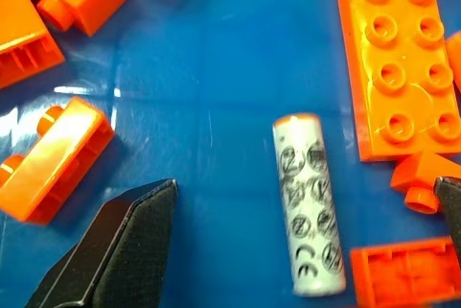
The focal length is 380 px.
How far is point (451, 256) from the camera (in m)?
0.102
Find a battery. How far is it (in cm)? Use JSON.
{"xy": [317, 267], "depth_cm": 9.9}
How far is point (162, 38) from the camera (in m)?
0.116
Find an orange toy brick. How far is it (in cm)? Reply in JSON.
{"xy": [404, 106], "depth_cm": 11.3}
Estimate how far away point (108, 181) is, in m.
0.104
